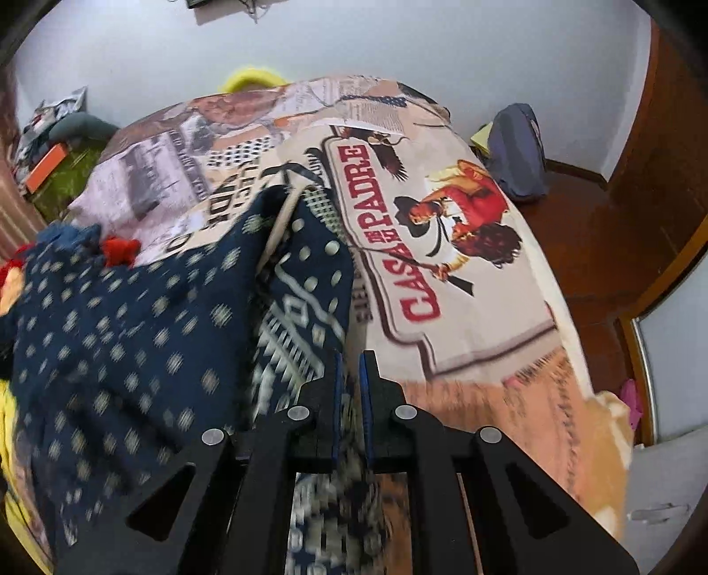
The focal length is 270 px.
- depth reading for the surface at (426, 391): 179 mm.
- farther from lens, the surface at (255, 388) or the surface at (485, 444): The surface at (255, 388).
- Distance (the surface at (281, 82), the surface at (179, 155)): 861 mm.
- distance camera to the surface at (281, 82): 903 mm.
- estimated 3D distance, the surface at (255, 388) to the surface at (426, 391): 115 mm.
